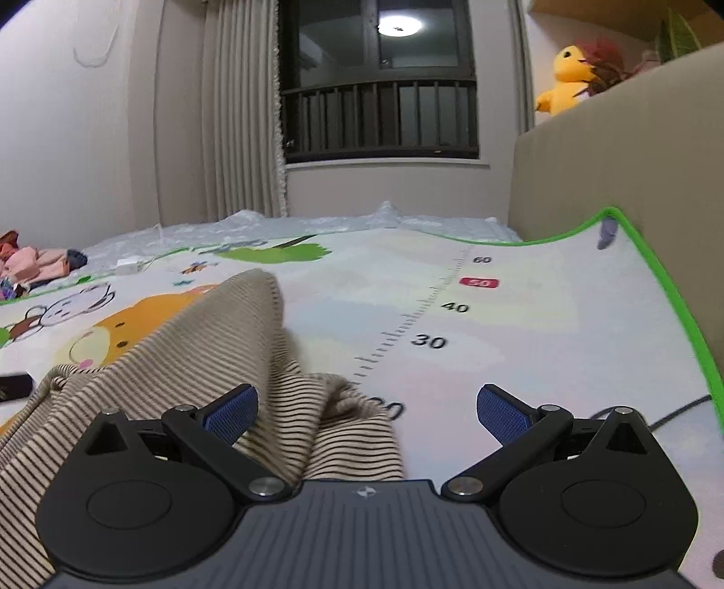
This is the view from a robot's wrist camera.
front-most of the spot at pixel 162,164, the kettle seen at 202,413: No kettle in view
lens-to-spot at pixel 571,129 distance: 18.7 inches
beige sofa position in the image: 634,150
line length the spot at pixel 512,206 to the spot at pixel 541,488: 45.4 inches
